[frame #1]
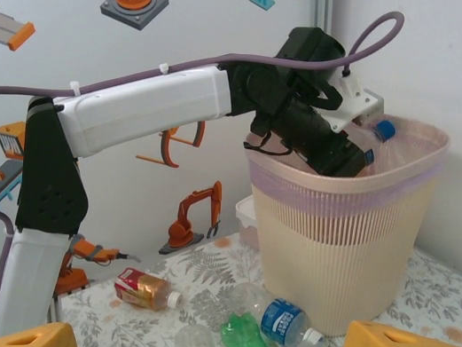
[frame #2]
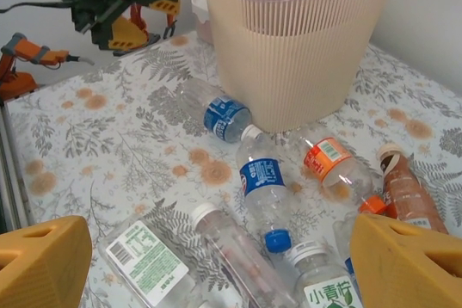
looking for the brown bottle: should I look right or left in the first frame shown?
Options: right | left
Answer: left
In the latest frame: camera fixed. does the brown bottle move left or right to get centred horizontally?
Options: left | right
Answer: left
